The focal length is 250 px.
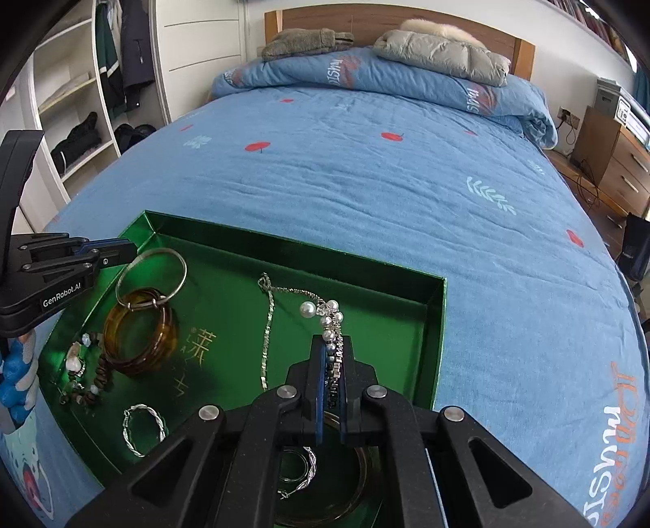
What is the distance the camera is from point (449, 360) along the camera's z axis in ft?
0.507

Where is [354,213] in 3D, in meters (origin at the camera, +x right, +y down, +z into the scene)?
(0.025, -0.068, 0.260)

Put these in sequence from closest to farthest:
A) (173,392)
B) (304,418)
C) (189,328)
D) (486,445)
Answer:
(486,445), (304,418), (173,392), (189,328)

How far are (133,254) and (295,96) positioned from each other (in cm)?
79.9

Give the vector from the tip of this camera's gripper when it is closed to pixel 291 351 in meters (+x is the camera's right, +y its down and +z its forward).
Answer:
(-0.027, 0.012, 0.029)

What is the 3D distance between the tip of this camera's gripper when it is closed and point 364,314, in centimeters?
5.2

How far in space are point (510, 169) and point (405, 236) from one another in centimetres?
39.4

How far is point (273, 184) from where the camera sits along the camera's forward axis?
296 millimetres

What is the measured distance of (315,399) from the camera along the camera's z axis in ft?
0.225

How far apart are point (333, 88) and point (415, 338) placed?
1.018 metres

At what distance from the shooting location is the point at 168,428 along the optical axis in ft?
0.381

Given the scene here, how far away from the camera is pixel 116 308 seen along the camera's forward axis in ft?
0.510

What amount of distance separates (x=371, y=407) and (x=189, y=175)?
0.400m

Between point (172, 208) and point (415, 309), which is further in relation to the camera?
point (172, 208)

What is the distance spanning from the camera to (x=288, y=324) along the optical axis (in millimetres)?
170

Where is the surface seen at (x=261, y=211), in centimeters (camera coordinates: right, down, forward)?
(-7.5, -7.1, 25.8)

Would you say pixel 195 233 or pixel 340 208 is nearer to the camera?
pixel 195 233

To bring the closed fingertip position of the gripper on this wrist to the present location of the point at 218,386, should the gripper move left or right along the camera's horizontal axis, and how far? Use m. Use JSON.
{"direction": "left", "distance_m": 0.074}

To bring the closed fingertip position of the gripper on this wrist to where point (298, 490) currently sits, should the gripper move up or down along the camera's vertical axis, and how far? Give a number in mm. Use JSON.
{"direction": "down", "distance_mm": 79}

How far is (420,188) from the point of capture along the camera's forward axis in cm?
30.0

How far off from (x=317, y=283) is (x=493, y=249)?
0.647 ft

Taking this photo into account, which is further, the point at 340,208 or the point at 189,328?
the point at 340,208

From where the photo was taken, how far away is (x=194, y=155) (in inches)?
14.80

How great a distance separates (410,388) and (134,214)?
0.386m

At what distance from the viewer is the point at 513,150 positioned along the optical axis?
1.648 feet

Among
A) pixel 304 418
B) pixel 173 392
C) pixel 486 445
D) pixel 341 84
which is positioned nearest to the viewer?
pixel 486 445

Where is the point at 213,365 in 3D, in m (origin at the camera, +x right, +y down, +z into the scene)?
(-0.079, 0.060, 0.148)
